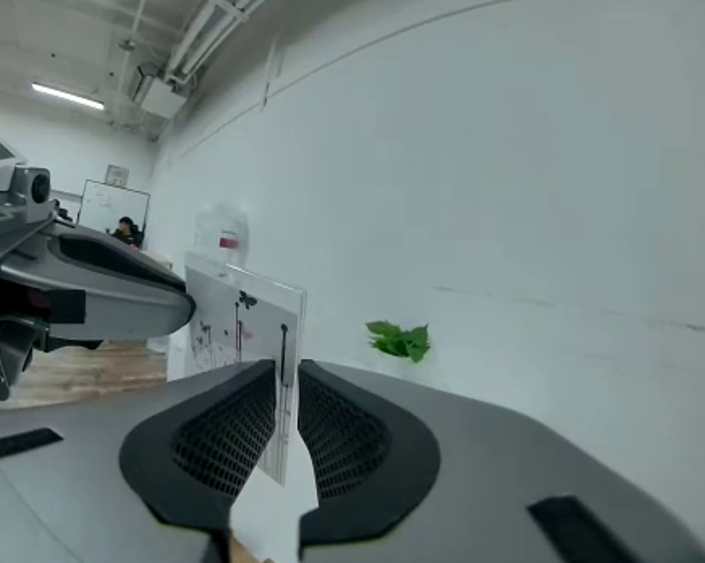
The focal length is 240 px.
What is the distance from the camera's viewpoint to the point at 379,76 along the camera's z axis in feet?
2.739

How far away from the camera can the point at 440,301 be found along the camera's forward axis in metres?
0.721

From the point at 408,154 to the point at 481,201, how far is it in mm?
296

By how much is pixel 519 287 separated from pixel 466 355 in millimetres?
224

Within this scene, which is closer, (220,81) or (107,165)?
(220,81)

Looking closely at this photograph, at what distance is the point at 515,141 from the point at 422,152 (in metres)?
0.285

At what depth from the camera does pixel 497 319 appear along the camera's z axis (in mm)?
634

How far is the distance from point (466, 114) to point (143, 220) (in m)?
5.027

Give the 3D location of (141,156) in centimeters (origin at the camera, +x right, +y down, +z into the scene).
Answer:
(-437.5, -254.8, 347.8)

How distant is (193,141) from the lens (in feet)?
7.051

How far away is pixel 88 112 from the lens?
2197mm

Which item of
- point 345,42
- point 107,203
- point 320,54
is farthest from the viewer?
point 107,203

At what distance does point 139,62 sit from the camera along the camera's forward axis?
1.608m

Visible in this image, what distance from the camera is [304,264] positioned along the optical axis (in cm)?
104.1

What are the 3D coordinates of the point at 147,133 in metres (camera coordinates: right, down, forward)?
(-4.234, -3.053, 3.390)

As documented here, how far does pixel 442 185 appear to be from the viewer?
71.6cm

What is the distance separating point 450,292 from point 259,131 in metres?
1.465

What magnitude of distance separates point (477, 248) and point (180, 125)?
165.61 inches

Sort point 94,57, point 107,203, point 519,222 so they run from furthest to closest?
point 107,203
point 94,57
point 519,222

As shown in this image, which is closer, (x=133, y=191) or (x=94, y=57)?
(x=94, y=57)

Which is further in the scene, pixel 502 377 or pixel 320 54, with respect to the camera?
pixel 320 54

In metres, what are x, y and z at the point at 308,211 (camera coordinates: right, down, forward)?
(-0.191, -0.310, 1.040)

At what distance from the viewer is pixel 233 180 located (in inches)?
58.19
